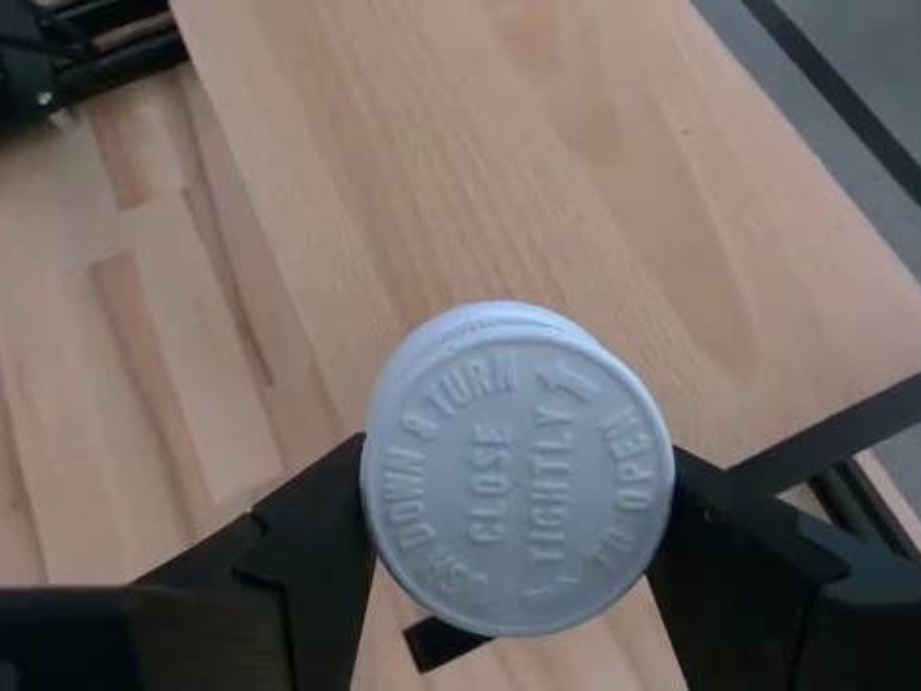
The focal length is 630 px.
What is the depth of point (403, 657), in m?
0.310
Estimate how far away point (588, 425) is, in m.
0.084
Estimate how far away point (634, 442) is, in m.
0.084
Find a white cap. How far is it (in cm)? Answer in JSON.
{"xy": [519, 469], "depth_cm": 8.4}
